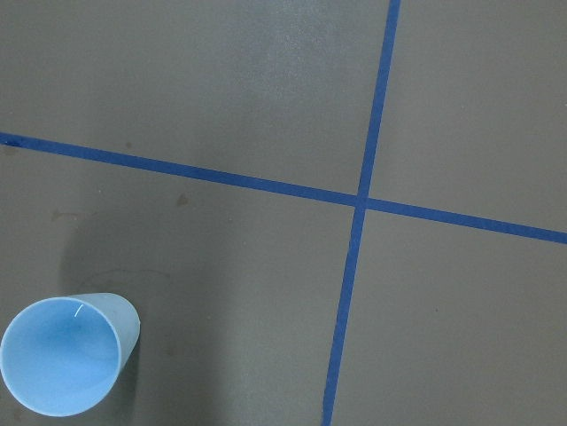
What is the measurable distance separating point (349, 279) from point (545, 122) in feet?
0.755

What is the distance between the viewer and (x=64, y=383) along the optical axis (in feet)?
0.939

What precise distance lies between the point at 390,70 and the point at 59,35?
28.8cm

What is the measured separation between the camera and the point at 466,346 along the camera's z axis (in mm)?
362

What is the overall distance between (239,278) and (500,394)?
0.254 metres

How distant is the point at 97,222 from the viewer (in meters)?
0.345

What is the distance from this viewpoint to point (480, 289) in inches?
14.35

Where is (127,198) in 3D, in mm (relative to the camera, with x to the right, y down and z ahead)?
(-133, -11, 347)

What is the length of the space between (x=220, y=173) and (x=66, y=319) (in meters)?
0.168

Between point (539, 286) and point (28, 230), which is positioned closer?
point (28, 230)

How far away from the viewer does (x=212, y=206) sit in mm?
351

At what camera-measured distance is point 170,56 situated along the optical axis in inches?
13.88

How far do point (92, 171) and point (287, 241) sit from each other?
6.92 inches

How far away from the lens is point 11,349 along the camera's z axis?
0.864 feet

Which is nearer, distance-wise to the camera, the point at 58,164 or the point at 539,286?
the point at 58,164

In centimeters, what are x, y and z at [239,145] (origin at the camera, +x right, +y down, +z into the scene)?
(-3.8, -5.7, 35.4)

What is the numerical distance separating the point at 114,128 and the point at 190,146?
65 millimetres

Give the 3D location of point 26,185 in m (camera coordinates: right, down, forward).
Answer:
(-0.216, -0.021, 0.342)

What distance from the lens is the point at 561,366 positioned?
367 millimetres

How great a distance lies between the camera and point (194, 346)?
347 millimetres

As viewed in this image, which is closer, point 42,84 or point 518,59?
point 42,84
